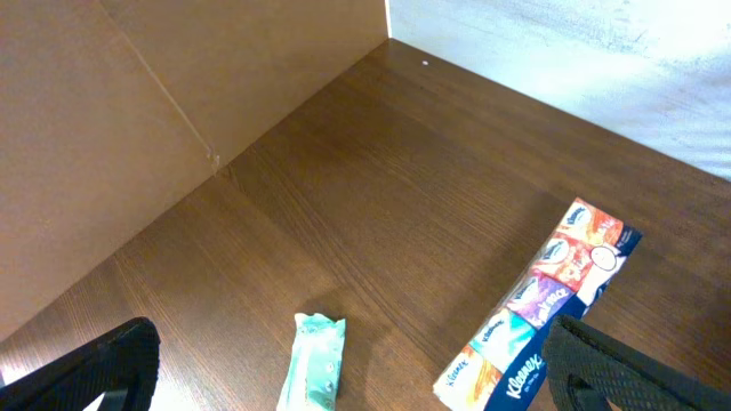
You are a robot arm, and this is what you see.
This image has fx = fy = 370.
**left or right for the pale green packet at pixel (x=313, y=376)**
left

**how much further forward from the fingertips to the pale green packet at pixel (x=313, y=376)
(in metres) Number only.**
0.194

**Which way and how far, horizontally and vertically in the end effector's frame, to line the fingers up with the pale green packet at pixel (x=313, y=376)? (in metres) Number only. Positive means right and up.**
-0.054, -0.253

